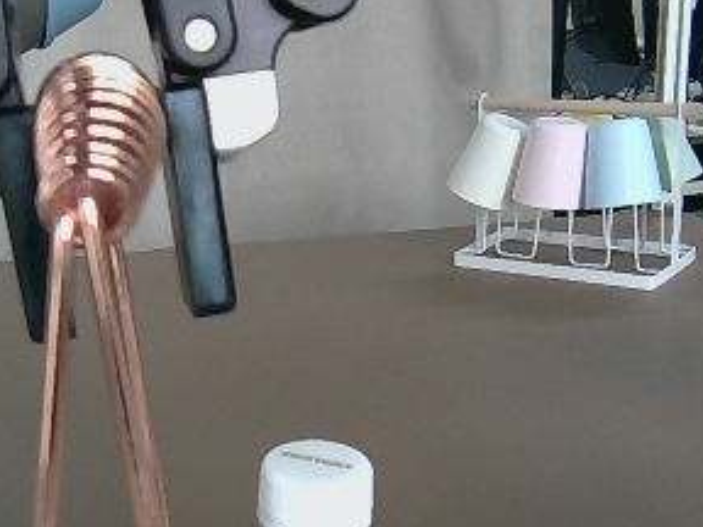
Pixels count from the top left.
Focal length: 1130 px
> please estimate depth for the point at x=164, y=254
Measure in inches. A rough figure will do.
54
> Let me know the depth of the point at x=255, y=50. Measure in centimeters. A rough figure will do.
19
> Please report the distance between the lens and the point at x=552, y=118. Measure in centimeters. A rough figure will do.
120
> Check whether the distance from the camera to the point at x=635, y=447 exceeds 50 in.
no
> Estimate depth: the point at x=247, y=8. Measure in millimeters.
184
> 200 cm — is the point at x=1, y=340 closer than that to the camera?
yes
